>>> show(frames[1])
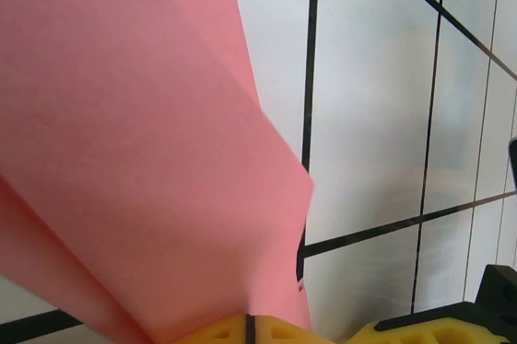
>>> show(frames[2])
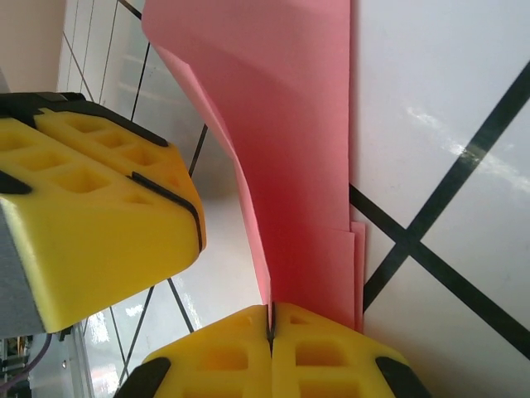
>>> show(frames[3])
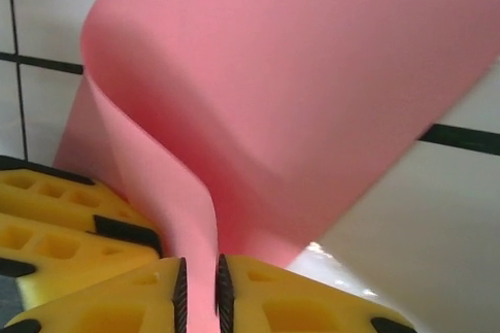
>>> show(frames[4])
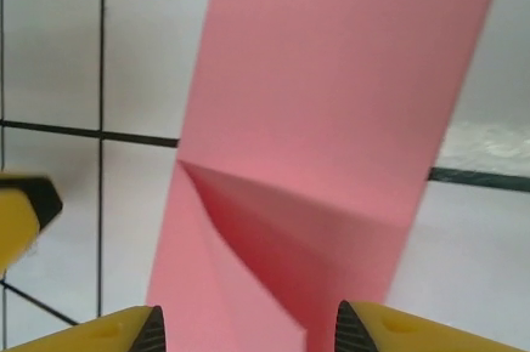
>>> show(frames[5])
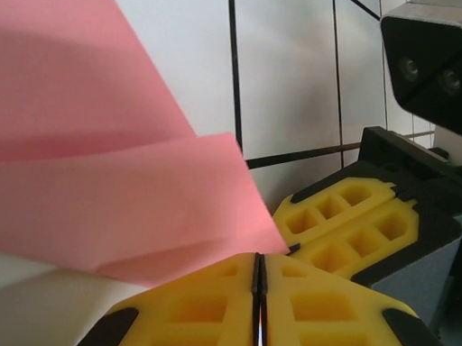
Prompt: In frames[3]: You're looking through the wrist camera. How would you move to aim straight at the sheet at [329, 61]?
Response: Adjust 0.027 metres right and 0.045 metres up.

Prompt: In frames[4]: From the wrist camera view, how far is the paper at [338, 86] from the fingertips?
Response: Roughly 0.082 metres.

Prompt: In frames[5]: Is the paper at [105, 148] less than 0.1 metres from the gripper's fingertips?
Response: Yes.

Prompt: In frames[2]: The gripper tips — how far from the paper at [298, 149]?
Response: 0.050 metres from the fingertips.

